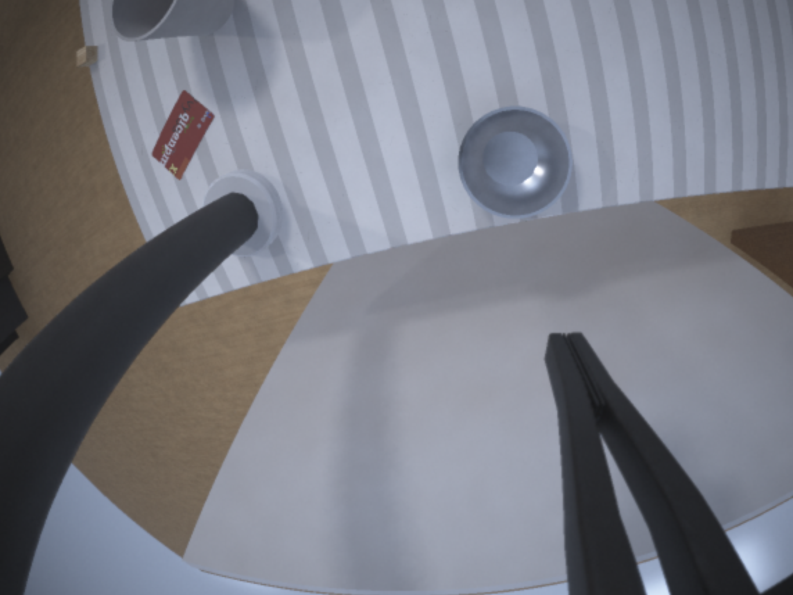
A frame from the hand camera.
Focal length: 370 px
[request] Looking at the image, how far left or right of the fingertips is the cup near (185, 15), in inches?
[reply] 9.4 left
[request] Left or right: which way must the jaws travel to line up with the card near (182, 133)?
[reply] left
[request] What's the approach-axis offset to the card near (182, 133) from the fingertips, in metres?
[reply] 0.251
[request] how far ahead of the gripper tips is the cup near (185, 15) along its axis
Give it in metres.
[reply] 0.174
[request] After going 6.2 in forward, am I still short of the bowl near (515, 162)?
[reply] Yes.
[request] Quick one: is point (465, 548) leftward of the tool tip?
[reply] Yes.
